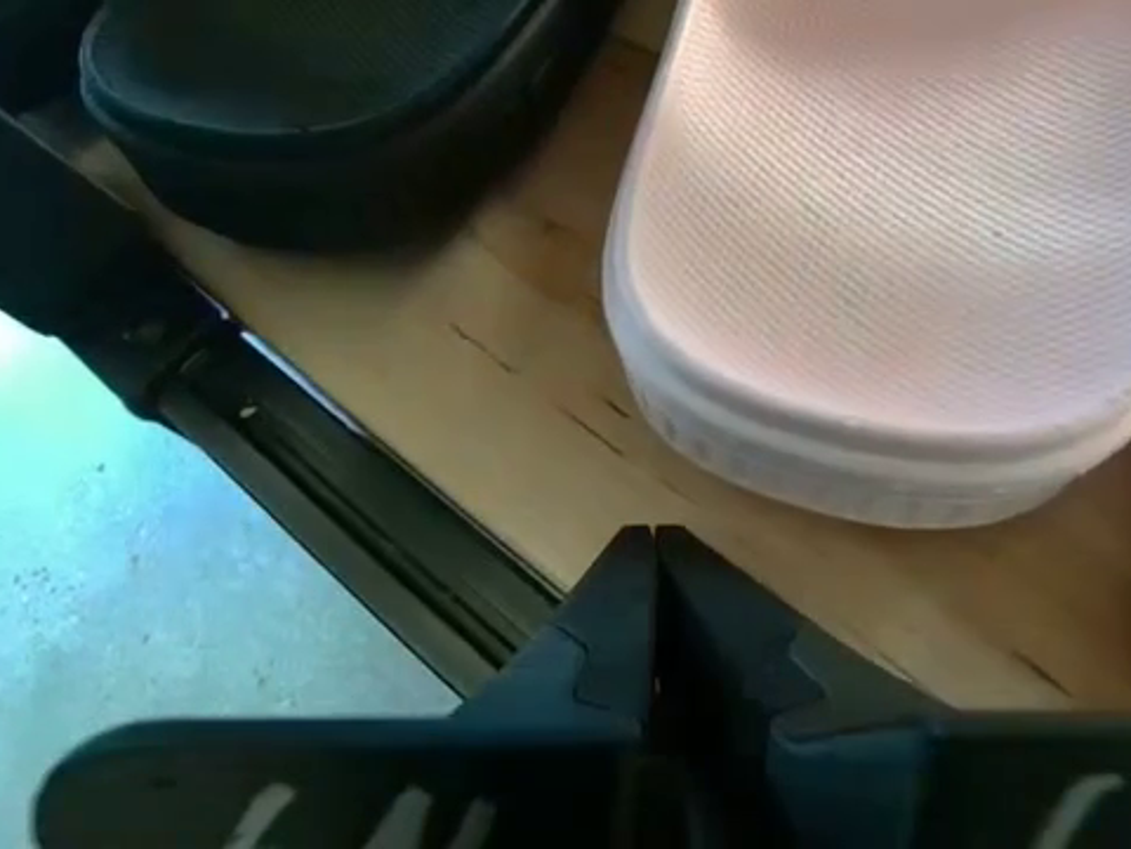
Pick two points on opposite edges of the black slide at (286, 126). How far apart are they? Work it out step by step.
True size ~ 7.6 cm
Opposite edges: (102, 126), (545, 126)
Size in pixels = 545 - 102 = 443 px
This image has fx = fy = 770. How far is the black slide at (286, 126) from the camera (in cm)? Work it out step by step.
Depth = focal length * true size / size in pixels = 770 * 7.6 / 443 = 13.2 cm
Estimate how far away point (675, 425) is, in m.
0.105
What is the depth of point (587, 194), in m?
0.147
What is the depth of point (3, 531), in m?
1.170
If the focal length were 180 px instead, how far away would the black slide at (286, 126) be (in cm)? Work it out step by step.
Depth = focal length * true size / size in pixels = 180 * 7.6 / 443 = 3.1 cm
